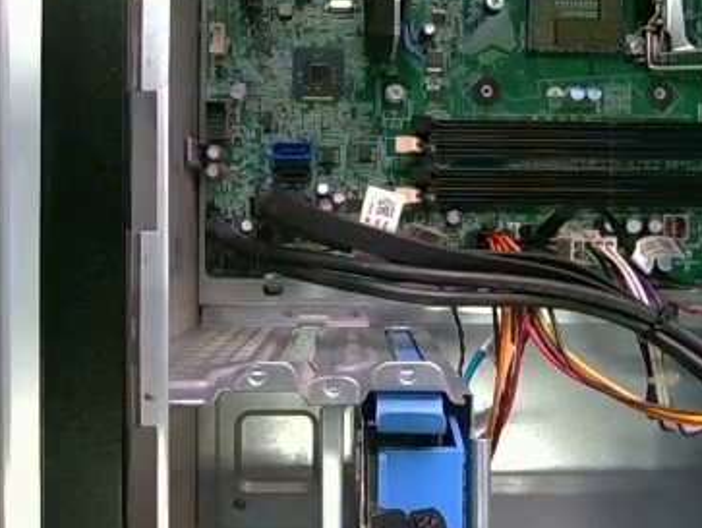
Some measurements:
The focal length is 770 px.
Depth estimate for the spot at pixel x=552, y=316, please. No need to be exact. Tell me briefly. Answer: 0.27 m.
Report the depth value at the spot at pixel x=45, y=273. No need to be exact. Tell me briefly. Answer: Roughly 0.17 m from the viewpoint.
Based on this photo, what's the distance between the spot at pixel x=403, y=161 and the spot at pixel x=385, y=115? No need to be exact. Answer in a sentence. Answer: My estimate is 0.02 m.
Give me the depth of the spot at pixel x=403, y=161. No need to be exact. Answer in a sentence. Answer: I'd say 0.32 m.
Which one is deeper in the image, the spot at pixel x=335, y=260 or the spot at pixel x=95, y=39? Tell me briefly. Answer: Farther: the spot at pixel x=335, y=260
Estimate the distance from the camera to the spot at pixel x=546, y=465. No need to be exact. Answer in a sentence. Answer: I'd say 0.34 m.
